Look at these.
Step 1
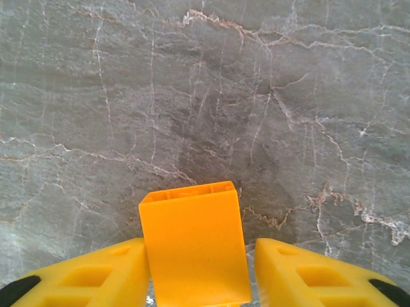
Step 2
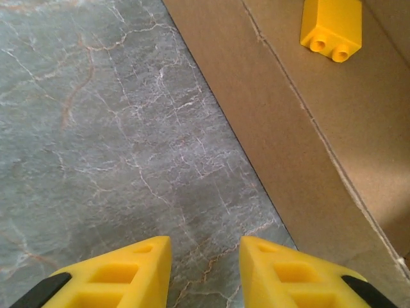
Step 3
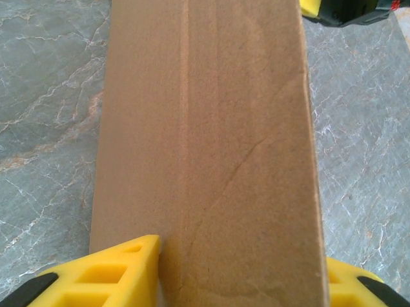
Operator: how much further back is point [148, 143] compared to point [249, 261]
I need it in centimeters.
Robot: 6.8
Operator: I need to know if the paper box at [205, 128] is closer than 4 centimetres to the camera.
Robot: No
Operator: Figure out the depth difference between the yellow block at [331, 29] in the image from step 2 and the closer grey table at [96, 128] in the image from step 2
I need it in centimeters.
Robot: 4.0
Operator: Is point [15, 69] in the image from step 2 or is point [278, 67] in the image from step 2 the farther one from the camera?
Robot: point [15, 69] in the image from step 2
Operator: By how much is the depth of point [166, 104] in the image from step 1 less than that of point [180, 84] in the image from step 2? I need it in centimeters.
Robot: 2.9
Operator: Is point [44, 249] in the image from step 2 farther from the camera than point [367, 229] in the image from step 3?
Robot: No
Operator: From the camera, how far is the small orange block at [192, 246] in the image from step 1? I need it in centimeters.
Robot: 8.2
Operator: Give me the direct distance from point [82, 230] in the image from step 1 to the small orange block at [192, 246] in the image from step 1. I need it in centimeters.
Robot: 4.7
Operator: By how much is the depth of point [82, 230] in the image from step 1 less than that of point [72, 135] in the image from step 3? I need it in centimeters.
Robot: 12.0
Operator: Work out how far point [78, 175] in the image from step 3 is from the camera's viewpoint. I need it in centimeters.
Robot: 21.5
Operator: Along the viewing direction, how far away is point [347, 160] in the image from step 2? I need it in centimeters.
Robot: 14.1
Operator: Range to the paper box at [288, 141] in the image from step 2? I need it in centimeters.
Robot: 8.9
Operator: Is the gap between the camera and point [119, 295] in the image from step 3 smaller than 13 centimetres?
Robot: Yes
